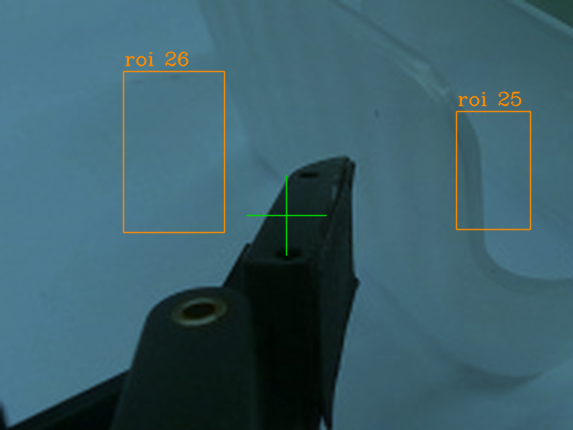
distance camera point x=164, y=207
0.205 m
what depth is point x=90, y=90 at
0.250 m
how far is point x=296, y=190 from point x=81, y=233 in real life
0.126 m
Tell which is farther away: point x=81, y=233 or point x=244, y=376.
point x=81, y=233
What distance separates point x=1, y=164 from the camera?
0.227 m
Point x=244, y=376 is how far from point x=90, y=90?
0.211 m
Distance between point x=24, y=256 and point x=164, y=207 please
0.041 m
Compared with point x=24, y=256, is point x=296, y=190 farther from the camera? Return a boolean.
false
